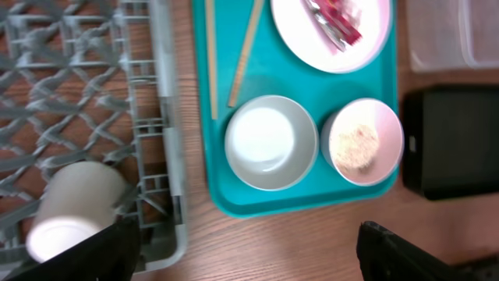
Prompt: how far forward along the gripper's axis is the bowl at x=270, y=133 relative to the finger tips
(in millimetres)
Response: 256

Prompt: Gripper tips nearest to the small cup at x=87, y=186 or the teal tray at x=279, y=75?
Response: small cup

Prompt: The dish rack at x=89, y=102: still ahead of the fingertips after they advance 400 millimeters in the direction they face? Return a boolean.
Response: False

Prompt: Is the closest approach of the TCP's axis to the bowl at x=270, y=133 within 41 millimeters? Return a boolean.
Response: False

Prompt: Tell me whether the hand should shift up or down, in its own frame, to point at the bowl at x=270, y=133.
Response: down

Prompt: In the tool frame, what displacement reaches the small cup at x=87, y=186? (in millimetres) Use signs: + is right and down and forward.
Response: (-159, 76, 131)

